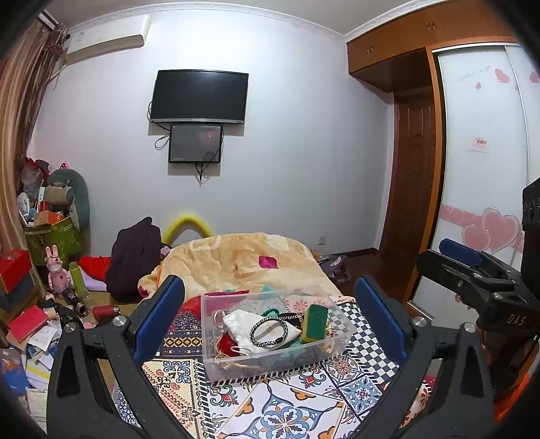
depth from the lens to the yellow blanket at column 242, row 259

That's 0.89 metres.

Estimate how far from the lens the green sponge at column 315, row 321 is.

0.31 metres.

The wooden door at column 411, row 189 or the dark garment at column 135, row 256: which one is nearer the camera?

The dark garment is nearer.

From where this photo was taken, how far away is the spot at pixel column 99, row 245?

Roughly 1.33 metres.

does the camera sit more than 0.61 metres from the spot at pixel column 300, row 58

Yes

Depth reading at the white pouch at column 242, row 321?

The camera is 0.33 metres from the white pouch at column 242, row 321.

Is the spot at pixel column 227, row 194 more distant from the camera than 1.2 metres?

Yes

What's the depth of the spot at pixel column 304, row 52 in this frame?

It's 1.50 metres away.

